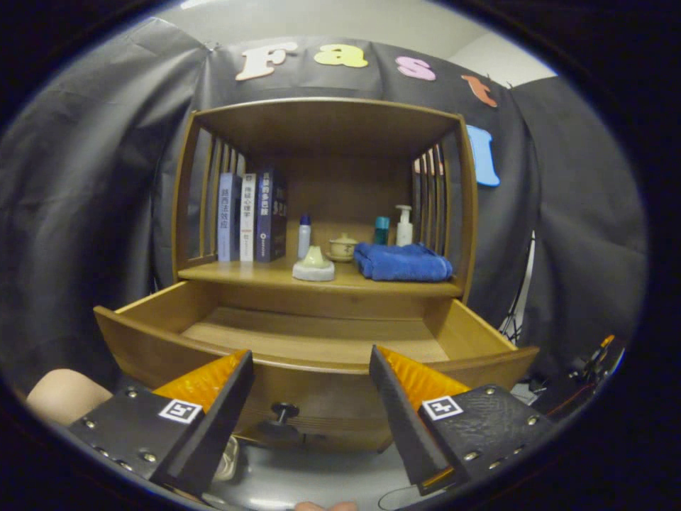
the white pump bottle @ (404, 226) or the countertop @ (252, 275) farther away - The white pump bottle
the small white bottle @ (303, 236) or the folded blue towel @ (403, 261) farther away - The small white bottle
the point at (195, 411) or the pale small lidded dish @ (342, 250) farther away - The pale small lidded dish @ (342, 250)
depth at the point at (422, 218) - 60.1 cm
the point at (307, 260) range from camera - 39.7 cm
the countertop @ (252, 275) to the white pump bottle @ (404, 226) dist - 42.7 cm
